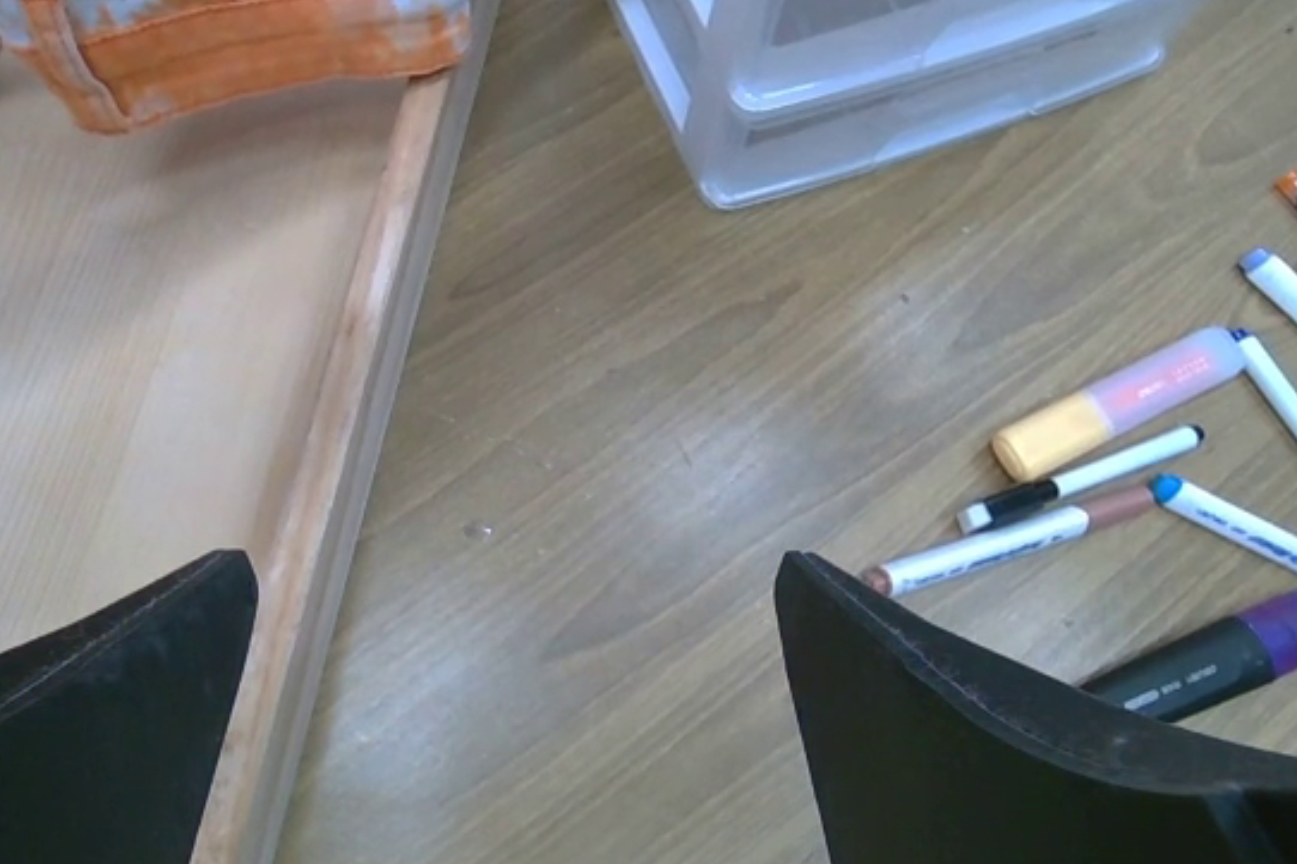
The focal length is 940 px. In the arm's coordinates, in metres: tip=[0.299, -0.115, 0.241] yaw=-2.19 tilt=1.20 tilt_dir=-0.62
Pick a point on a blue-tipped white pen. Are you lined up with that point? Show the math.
Blue-tipped white pen: pixel (1176, 494)
Where the gripper would land, going straight down: (536, 692)
Offset right in the picture ≈ 0.261 m
Offset up in the picture ≈ 0.077 m
Picture right, in the arm's axes = (cos(yaw), sin(yaw)) = (cos(-2.19), sin(-2.19)) = (-0.580, -0.814)
Picture up, in the arm's axes = (-sin(yaw), cos(yaw)) = (0.814, -0.580)
Move = offset right × picture right + offset up × picture up = 0.261 × (-0.580, -0.814) + 0.077 × (0.814, -0.580) = (-0.089, -0.257) m
Target = tip + move = (0.299, -0.115) + (-0.089, -0.257) = (0.210, -0.372) m
Length of the move = √((-0.089)² + (-0.257)²) = 0.272 m
Lined up (within 0.02 m)? 0.272 ≥ 0.02, so no
